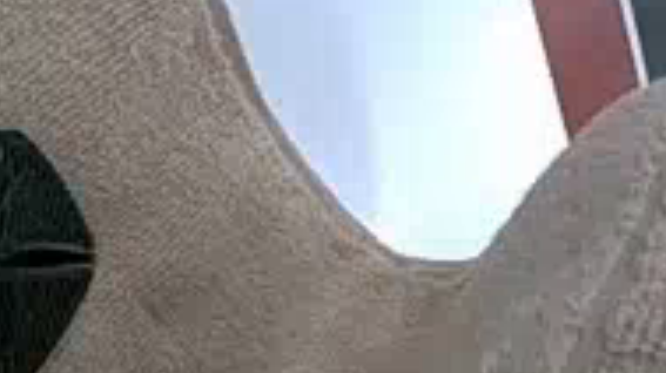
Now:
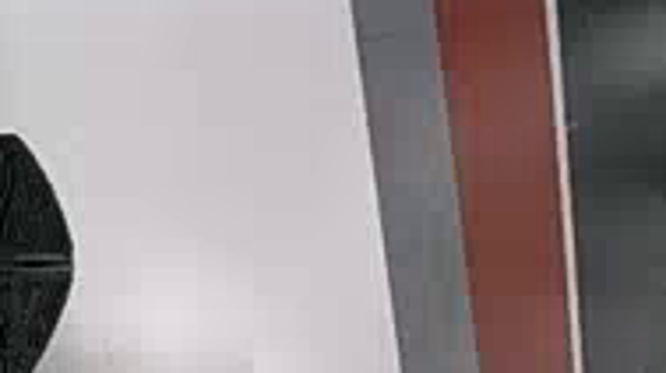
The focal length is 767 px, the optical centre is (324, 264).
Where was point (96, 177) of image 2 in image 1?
out of view
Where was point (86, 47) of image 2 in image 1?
out of view
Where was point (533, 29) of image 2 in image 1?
out of view
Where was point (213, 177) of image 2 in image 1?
out of view
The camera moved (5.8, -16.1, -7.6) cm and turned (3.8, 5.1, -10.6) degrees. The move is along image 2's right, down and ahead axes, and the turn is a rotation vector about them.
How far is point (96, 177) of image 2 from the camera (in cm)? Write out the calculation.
Match in image 1: out of view, so can't triangulate
Estimated depth ≈ 31.0 cm
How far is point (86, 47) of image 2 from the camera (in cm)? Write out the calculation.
Match in image 1: out of view, so can't triangulate
Estimated depth ≈ 30.3 cm
